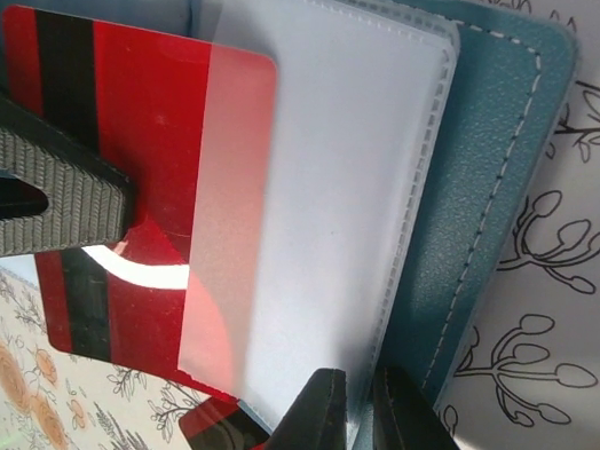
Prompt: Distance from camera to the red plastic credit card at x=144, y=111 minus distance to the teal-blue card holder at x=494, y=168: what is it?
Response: 31 millimeters

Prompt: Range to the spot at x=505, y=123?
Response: 67 millimeters

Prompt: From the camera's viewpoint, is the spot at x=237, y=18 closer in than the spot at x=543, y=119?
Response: no

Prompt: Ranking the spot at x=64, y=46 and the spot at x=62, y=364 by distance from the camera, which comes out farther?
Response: the spot at x=62, y=364

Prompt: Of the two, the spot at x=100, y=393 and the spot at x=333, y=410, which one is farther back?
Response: the spot at x=100, y=393

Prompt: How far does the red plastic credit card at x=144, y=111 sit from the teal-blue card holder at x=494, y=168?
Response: 68 millimeters

